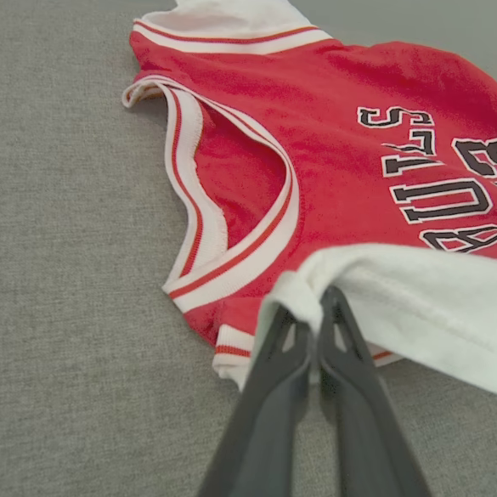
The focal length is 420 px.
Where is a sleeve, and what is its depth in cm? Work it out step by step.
Position in the image: (456, 310)
Endpoints: (423, 365), (441, 251)
Span in pixels = √((441 − 423)² + (365 − 251)²) = 115 px
Real span ≈ 3.4 cm
Depth = focal length × real span / span in pixels = 420 × 3.4 / 115 = 12.4 cm
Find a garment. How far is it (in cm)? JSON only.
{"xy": [354, 77], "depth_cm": 32.7}
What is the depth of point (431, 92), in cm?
32.5
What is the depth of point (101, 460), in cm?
15.5
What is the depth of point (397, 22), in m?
0.71
